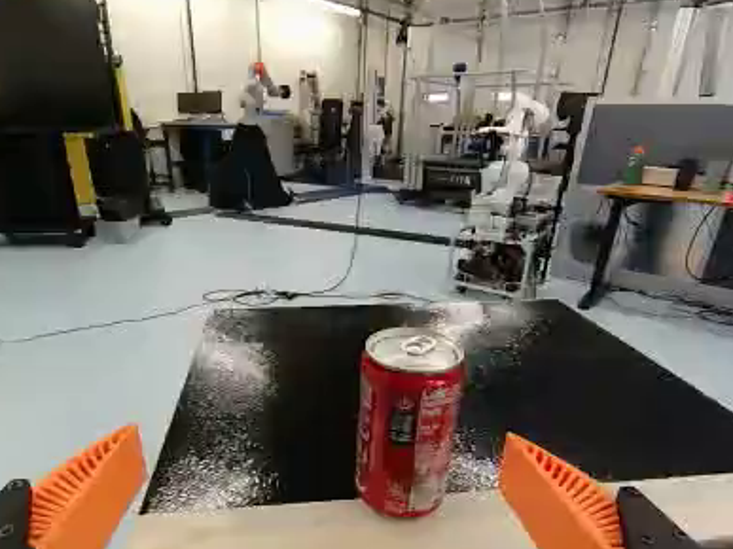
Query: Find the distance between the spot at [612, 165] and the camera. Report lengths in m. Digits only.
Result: 3.30
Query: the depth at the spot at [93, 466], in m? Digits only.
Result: 0.13
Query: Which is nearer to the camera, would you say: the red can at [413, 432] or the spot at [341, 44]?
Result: red can at [413, 432]
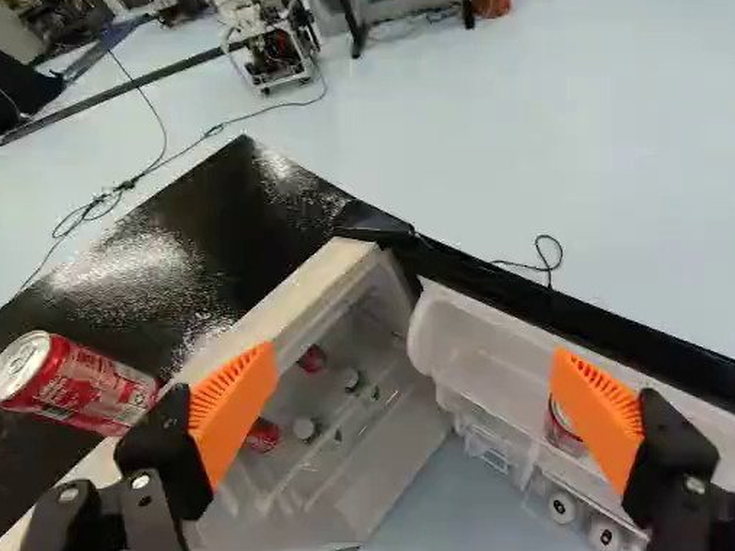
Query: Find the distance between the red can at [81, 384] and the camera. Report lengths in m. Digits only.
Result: 0.29
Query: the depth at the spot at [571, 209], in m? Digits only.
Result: 1.28
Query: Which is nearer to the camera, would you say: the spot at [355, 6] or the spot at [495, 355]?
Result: spot at [495, 355]
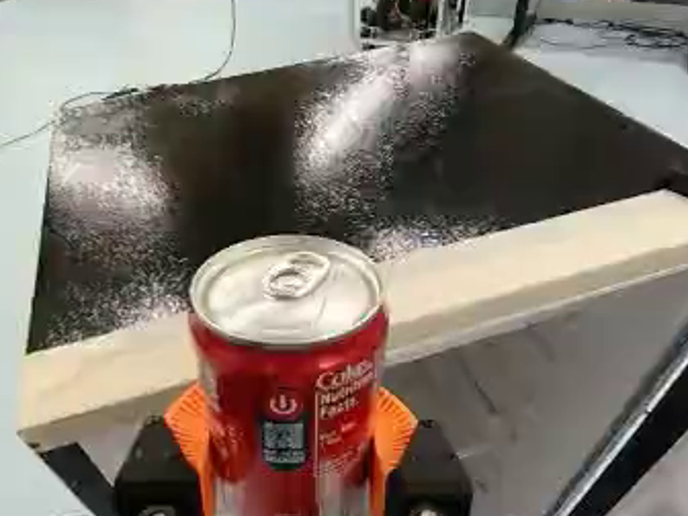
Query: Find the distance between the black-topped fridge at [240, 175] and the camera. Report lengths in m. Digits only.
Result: 0.39
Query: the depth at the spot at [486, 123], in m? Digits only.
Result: 0.44
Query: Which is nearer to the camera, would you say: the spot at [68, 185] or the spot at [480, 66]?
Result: spot at [68, 185]
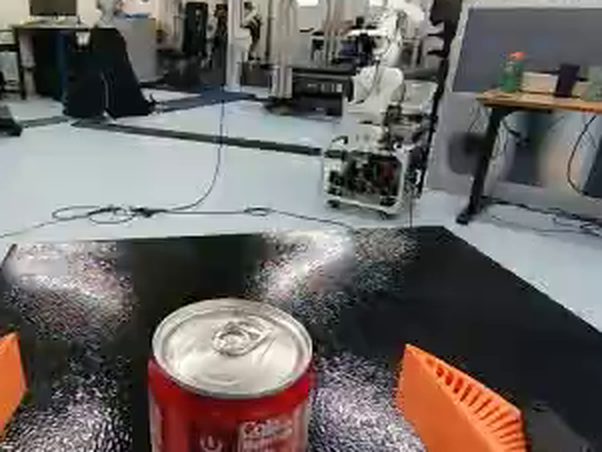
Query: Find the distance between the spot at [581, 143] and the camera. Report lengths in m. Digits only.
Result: 3.26
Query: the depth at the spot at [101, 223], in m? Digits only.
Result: 2.52
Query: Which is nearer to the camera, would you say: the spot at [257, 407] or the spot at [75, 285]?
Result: spot at [257, 407]
